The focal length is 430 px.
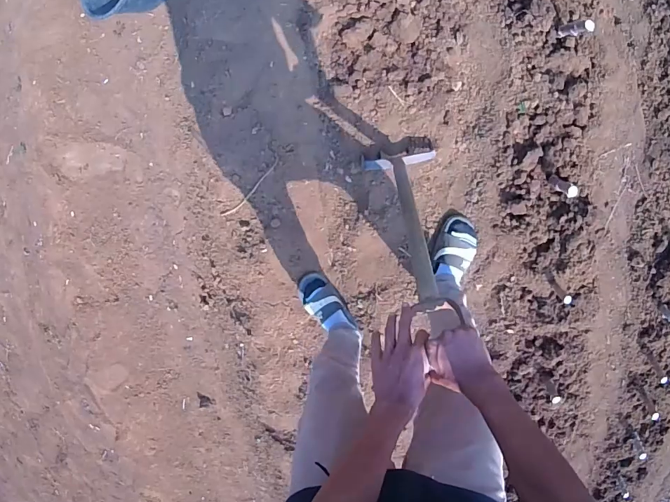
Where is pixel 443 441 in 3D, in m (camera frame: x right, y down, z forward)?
(0.162, 0.299, 0.609)

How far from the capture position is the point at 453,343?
0.59 metres

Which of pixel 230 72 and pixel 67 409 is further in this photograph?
pixel 67 409

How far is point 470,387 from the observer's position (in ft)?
1.77

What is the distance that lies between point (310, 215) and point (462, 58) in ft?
2.04

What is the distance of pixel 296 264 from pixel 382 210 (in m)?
0.31

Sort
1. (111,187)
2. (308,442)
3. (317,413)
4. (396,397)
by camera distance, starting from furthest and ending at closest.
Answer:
(111,187), (317,413), (308,442), (396,397)

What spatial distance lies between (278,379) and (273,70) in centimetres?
100.9

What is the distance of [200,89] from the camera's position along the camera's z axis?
3.932 ft

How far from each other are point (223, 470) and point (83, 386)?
798 mm

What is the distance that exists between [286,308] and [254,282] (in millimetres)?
132

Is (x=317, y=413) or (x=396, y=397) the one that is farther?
(x=317, y=413)

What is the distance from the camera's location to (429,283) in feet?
2.41

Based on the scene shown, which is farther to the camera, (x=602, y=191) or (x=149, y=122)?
(x=149, y=122)

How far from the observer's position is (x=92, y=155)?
1.41 meters

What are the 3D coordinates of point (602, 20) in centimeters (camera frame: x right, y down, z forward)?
(74.4, -65.6, 91.5)

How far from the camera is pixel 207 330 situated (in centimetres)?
162.1

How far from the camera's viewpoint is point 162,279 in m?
1.61

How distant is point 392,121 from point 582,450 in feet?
4.77

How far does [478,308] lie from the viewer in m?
1.31

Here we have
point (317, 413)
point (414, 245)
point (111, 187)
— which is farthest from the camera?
point (111, 187)

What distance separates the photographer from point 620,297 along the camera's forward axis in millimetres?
1170

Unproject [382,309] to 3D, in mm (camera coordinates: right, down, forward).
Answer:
(139, 175, 1275)
